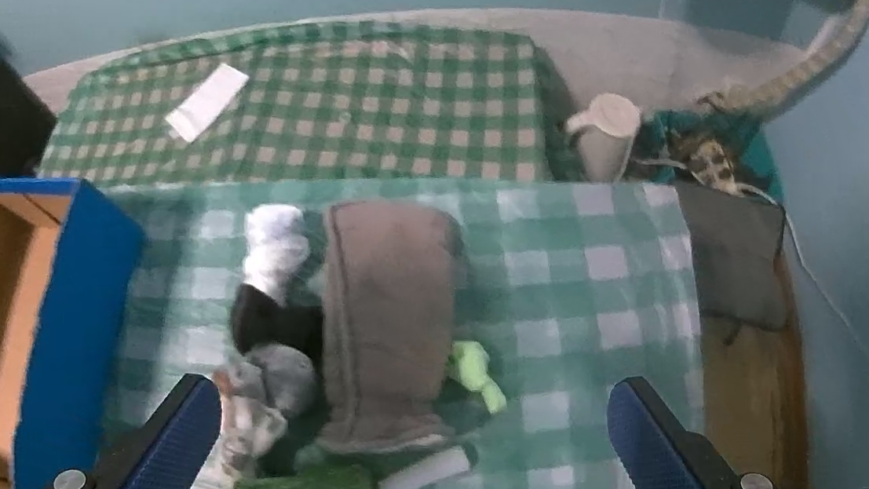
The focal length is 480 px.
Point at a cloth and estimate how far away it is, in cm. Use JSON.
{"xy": [388, 254], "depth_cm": 36.3}
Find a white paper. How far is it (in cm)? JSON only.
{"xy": [200, 109], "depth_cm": 93.2}
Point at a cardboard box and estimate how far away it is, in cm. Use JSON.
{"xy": [26, 290], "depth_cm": 42.1}
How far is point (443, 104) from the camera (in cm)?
88.5
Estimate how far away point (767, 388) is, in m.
0.957
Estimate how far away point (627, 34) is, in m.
0.907
